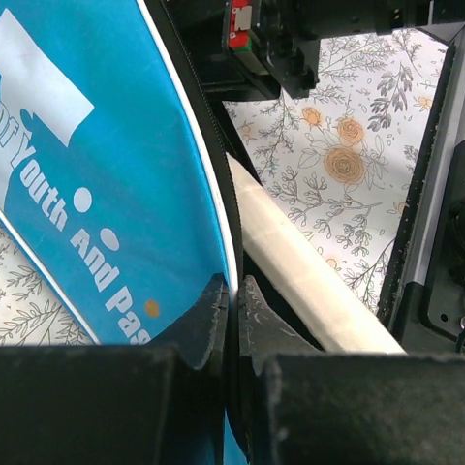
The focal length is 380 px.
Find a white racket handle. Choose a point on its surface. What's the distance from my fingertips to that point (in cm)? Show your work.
Where the fingertips would meet: at (232, 285), depth ~ 14.9 cm
White racket handle: at (331, 312), depth ~ 16.1 cm
Ahead = object depth - fingertip depth = 16.1 - 14.9 = 1.2 cm
Right of the fingertips ~ 4.2 cm
Down from the fingertips ~ 1.3 cm
Straight-line distance = sqrt(ahead**2 + right**2 + down**2) = sqrt(1.2**2 + 4.2**2 + 1.3**2) = 4.6 cm
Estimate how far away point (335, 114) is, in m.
0.358
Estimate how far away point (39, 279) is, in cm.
24.8
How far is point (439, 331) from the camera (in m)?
0.291
